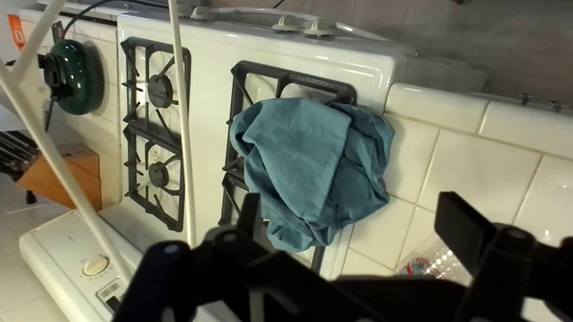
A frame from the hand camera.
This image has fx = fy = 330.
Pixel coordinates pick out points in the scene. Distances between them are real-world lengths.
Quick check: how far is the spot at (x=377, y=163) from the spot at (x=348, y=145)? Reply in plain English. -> The distance from the spot at (x=377, y=163) to the spot at (x=348, y=145) is 5.1 cm.
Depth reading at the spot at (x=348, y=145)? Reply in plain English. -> Looking through the camera, the spot at (x=348, y=145) is about 50.2 cm away.
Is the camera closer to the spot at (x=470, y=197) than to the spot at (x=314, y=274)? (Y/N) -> N
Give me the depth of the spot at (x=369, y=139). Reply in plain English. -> The z-distance from the camera to the spot at (x=369, y=139) is 49.1 cm.
